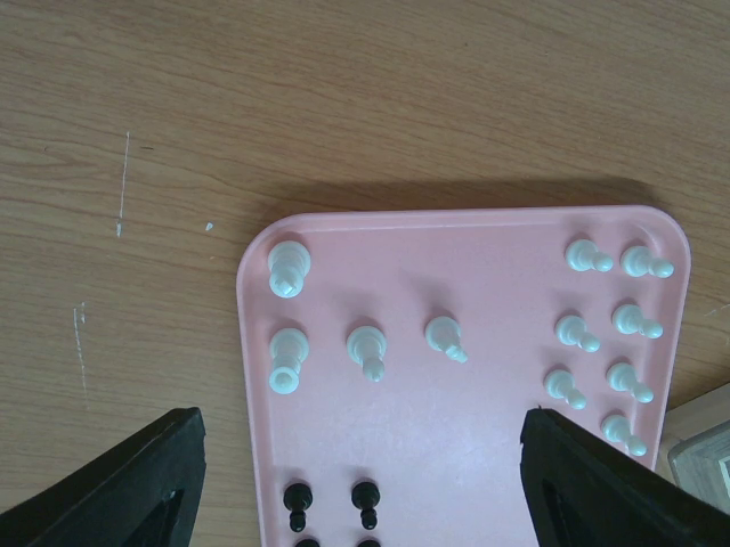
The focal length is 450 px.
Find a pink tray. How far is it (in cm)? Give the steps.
Pixel: (456, 433)
Edges: (245, 384), (672, 374)
Apparent span = sqrt((672 - 245)^2 + (384 - 374)^2) = 427 px
Real span ≈ 22.1 cm
Distance = focal length * real span / apparent span = 450 * 22.1 / 427 = 23.3 cm
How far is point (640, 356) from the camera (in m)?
0.241
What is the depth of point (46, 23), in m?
0.178
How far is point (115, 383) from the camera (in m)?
0.220
